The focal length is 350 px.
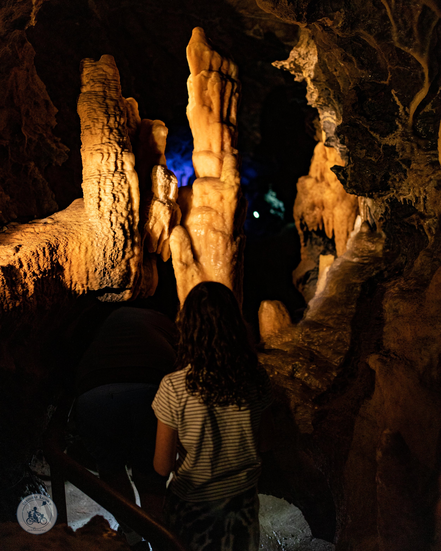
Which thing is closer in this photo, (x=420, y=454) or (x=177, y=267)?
(x=420, y=454)

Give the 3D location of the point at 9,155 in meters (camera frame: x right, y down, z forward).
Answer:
(-1.72, -0.98, 2.85)

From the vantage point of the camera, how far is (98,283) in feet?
8.70

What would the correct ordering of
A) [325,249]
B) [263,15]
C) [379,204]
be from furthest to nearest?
[325,249]
[263,15]
[379,204]

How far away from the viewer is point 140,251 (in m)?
2.88

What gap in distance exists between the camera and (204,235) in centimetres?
328

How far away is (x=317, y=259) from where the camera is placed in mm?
6660

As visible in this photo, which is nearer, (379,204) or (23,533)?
(23,533)

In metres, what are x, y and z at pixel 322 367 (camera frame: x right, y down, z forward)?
(0.84, 0.77, 2.91)

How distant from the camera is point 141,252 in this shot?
9.51 ft

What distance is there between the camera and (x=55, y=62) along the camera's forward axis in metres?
3.48

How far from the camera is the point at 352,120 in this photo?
9.06ft

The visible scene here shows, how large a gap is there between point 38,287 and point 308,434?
204cm

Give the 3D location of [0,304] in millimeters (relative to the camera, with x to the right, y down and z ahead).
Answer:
(-1133, 151, 1800)

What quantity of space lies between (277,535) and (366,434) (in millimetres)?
1150

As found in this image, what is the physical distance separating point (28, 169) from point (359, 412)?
324 cm

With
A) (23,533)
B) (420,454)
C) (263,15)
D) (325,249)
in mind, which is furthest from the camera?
(325,249)

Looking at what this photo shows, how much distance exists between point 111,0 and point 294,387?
12.8 ft

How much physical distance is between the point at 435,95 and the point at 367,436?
1.99 metres

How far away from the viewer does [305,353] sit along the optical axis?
3.11 meters

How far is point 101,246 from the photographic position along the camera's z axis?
2.60 metres

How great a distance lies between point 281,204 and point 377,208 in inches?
193

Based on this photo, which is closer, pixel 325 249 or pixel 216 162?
pixel 216 162
